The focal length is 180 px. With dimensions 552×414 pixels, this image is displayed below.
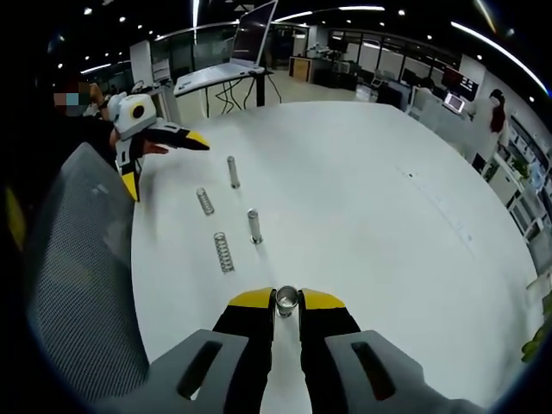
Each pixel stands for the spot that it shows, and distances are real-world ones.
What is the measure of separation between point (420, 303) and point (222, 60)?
19.842 ft

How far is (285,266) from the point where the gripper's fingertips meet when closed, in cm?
9.5

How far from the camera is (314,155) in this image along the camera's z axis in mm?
376

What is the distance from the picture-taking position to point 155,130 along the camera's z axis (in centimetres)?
24.5

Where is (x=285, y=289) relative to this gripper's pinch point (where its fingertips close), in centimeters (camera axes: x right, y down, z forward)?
(-0.2, -0.6, -0.4)

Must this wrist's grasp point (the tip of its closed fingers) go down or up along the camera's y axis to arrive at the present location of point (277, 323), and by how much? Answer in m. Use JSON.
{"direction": "down", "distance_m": 0.063}

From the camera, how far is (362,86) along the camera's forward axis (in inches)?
143.96

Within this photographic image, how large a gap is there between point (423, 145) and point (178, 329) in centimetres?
81.7

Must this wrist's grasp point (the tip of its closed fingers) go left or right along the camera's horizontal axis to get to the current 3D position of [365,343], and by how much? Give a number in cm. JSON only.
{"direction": "right", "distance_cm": 2.7}

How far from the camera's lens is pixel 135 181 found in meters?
0.197

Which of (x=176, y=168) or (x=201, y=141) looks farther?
(x=176, y=168)

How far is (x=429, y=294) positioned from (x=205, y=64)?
6.143m

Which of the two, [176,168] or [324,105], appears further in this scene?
[324,105]

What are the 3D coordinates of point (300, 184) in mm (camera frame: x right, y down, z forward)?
(31, -47, 315)

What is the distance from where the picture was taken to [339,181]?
0.325 meters

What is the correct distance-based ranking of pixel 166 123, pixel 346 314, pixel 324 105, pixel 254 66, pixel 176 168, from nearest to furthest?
pixel 346 314 → pixel 166 123 → pixel 176 168 → pixel 254 66 → pixel 324 105

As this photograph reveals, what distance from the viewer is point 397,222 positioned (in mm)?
268

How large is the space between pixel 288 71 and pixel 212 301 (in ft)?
20.171

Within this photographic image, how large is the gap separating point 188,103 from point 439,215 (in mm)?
4180

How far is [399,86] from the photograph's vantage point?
9.176ft

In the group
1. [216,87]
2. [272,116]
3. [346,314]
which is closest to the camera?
[346,314]

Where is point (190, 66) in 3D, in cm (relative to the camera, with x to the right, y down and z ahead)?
(-272.5, -423.2, 358.2)

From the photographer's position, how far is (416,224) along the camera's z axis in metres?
0.268

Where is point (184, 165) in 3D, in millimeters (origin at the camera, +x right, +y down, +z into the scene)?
(-215, -99, 348)

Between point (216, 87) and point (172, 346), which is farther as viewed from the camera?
point (216, 87)

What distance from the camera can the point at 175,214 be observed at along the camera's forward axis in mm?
263

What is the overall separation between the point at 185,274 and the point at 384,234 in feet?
0.965
